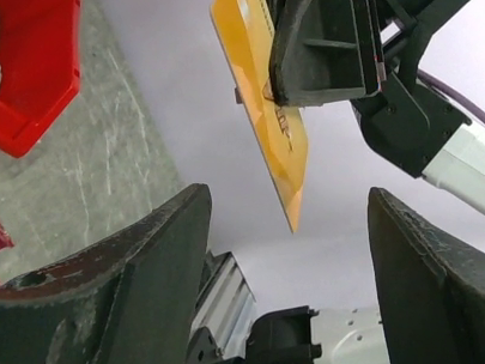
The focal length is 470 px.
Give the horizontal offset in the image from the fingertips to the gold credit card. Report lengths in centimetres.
1.7 cm to the left.
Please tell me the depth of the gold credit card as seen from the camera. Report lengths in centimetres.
About 13.7 cm.
